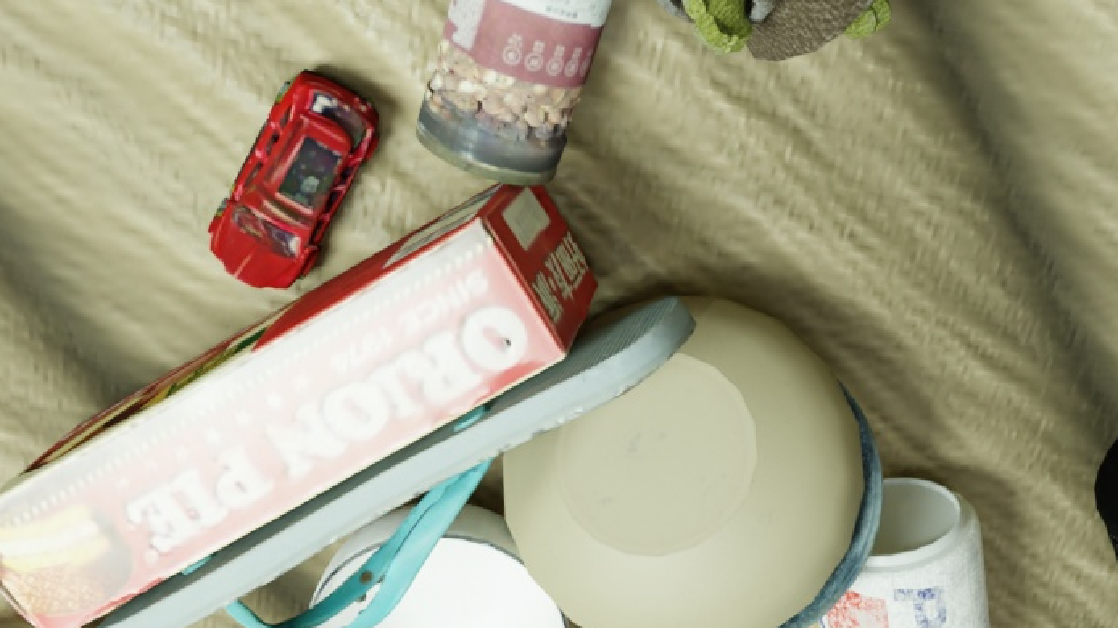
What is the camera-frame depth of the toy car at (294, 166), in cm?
58.0
